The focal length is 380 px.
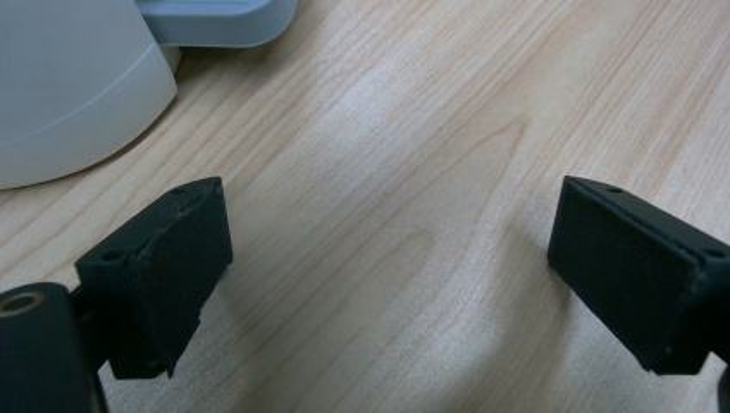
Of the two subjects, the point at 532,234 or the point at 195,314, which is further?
the point at 532,234

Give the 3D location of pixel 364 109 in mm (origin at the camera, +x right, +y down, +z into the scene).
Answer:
(0, -32, 121)

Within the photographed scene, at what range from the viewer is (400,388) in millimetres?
89

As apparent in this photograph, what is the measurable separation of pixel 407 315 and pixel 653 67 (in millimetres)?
123

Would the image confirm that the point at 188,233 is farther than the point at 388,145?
No

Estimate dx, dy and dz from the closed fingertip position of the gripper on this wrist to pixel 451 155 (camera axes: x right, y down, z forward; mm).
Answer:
(17, -18, 3)

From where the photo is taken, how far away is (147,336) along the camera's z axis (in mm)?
63

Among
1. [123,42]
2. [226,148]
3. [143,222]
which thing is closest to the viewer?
[143,222]

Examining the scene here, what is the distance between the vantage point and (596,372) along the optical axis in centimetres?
9.1

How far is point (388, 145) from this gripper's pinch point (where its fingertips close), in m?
0.021

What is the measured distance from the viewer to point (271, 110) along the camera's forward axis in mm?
120

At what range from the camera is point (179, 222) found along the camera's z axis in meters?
0.072

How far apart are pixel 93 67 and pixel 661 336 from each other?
0.430 feet

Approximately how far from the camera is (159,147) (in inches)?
4.51

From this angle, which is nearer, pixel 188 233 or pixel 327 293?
pixel 188 233

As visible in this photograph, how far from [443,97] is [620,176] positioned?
0.059m

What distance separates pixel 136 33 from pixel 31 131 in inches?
1.37

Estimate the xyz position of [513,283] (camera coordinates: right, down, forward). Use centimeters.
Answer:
(4.0, 2.0, 9.9)

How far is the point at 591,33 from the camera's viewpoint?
0.445 ft

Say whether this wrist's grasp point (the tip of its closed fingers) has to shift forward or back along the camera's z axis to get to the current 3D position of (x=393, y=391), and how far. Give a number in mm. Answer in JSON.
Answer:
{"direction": "back", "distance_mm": 23}

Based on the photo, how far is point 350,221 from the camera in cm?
10.6

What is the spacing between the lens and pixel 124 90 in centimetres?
9.8

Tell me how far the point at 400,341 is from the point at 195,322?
0.157ft

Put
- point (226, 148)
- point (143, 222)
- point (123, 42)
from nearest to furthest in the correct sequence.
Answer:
1. point (143, 222)
2. point (123, 42)
3. point (226, 148)

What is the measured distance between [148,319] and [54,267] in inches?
2.38

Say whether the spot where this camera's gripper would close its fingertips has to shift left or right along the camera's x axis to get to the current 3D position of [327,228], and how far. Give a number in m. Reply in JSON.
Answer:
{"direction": "left", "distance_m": 0.020}

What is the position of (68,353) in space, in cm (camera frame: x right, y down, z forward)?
(-3.9, 1.9, 4.9)
